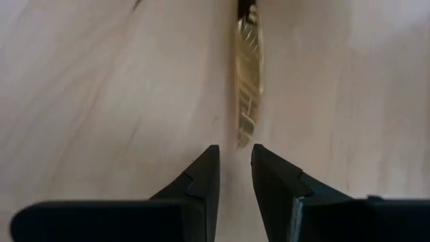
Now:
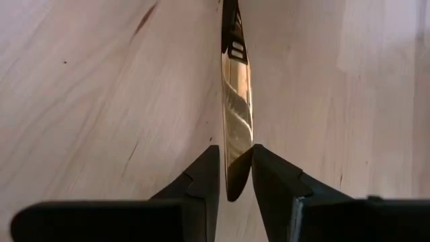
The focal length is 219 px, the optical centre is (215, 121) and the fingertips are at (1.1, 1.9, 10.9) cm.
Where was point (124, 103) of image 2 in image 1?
[123, 85]
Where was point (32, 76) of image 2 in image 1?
[25, 57]
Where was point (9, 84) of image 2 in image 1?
[2, 64]
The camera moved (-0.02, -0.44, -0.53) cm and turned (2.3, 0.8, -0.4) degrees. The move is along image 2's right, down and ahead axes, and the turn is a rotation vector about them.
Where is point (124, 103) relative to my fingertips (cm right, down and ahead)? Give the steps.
Same point in image 1: (123, 85)
Lens distortion: small
Corrected for the turn = (123, 85) rotated by (-2.3, -0.8, 0.4) degrees = (120, 93)
Disparity in y = 93 - 103 = -10 px
Pixels from centre = 93 - 121 = -28 px
Depth = (focal length * move down - pixels from centre * move ahead) / disparity = (219 * (-0.44) - (-28) * (-0.53)) / (-10) = (-96.36 - 14.84) / (-10) = -111.2 / (-10) = 11.1 cm
Right of the camera = (x - centre x) * depth / focal length = (124 - 215) * 11.1 / 219 = -4.6 cm
Down from the camera = (y - centre y) * depth / focal length = (103 - 121) * 11.1 / 219 = -0.9 cm
Offset = (right, down, depth) - fingertips = (-4.6, -0.9, 11.1) - (1.1, 1.9, 10.9) = (-5.7, -2.8, 0.2) cm
Between the fingers? no
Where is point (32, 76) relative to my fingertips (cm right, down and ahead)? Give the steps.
Same point in image 1: (25, 57)
Lens distortion: small
Corrected for the turn = (25, 57) rotated by (-2.3, -0.8, 0.4) degrees = (22, 64)
Disparity in y = 64 - 76 = -12 px
Pixels from centre = 64 - 121 = -57 px
Depth = (focal length * move down - pixels from centre * move ahead) / disparity = (219 * (-0.44) - (-57) * (-0.53)) / (-12) = (-96.36 - 30.21) / (-12) = -126.57 / (-12) = 10.5 cm
Right of the camera = (x - centre x) * depth / focal length = (32 - 215) * 10.5 / 219 = -8.8 cm
Down from the camera = (y - centre y) * depth / focal length = (76 - 121) * 10.5 / 219 = -2.2 cm
Offset = (right, down, depth) - fingertips = (-8.8, -2.2, 10.5) - (1.1, 1.9, 10.9) = (-9.9, -4.1, -0.4) cm
Between the fingers? no
